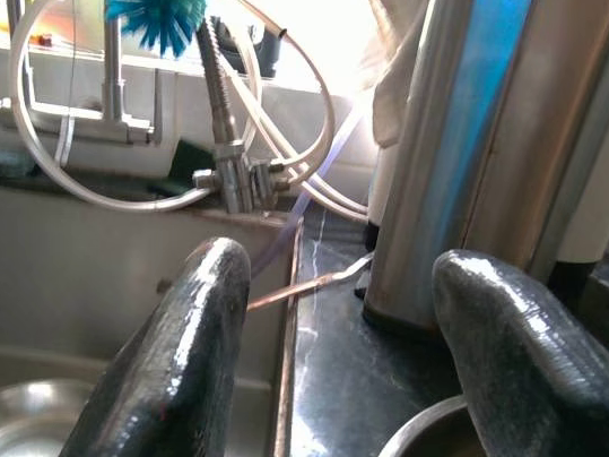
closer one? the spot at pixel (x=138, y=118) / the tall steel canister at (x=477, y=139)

The tall steel canister at (x=477, y=139)

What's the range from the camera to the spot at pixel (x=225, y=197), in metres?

Approx. 0.340 metres

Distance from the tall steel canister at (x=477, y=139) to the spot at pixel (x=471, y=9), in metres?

Approx. 0.068 metres

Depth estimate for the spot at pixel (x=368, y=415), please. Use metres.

Approx. 0.233 metres

